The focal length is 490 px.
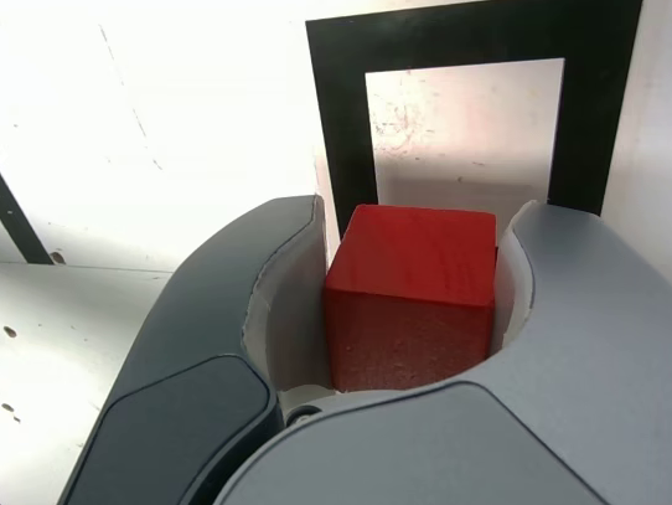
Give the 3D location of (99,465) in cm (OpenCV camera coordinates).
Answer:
(-3.1, 2.8, 6.3)

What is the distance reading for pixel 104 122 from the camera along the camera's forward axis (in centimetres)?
20.0

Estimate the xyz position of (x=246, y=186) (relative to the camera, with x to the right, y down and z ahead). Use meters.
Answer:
(-0.038, -0.028, 0.202)

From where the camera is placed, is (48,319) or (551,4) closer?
(551,4)

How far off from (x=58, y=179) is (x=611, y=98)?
9.10 inches

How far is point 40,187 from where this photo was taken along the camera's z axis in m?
0.233

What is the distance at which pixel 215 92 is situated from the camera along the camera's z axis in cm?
18.0

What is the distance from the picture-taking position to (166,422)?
2.63 inches

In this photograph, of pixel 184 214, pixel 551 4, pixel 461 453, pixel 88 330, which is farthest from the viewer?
pixel 88 330

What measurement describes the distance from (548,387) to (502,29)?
12.0 centimetres

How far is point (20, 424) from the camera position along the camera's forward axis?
0.410m

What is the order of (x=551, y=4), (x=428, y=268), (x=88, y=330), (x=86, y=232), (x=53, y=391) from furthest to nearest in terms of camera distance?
(x=53, y=391) > (x=88, y=330) > (x=86, y=232) > (x=551, y=4) > (x=428, y=268)

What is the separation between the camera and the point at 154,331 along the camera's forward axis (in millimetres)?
82

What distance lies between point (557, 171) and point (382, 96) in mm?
65

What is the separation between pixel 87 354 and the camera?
0.313m

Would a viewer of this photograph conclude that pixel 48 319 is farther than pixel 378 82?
Yes

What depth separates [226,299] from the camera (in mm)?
86

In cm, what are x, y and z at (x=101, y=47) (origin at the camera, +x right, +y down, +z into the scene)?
(-9.0, -7.8, 18.0)

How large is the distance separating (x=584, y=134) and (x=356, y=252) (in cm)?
9.1

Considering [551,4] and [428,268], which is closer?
[428,268]

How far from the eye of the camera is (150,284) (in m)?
0.255
